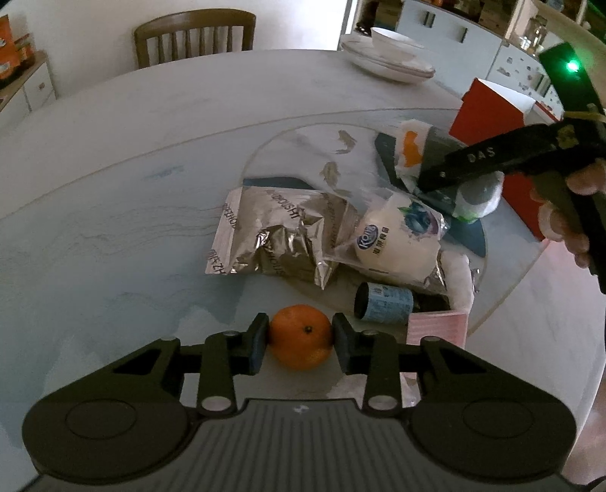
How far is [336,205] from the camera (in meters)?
0.199

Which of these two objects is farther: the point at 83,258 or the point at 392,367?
the point at 83,258

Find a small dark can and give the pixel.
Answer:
[384,305]

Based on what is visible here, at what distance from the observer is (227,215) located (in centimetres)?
19.8

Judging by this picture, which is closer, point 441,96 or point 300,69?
point 300,69

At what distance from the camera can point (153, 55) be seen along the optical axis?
0.770m

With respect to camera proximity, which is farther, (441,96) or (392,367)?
(441,96)

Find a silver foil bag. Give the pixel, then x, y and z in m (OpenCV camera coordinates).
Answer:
(272, 231), at (-0.016, -0.013, 0.168)

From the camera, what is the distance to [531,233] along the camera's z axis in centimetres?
26.9

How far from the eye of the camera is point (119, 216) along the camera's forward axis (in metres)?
0.203

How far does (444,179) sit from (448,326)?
11.1 centimetres

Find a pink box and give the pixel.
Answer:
[437, 329]

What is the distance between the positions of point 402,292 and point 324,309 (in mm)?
51

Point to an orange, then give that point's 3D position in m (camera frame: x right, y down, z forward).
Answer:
[301, 337], at (0.001, 0.041, 0.134)

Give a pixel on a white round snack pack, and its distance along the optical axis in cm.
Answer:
(397, 242), 16.5 cm

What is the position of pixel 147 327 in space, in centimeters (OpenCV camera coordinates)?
(-9.8, 4.8, 15.8)

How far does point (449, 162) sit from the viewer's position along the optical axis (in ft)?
0.602

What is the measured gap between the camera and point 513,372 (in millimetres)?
167

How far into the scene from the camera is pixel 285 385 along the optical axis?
15.2 cm

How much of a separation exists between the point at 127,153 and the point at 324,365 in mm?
276

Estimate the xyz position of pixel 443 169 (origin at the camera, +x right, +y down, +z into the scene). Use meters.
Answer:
(0.112, -0.065, 0.194)

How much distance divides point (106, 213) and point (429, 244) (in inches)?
10.00
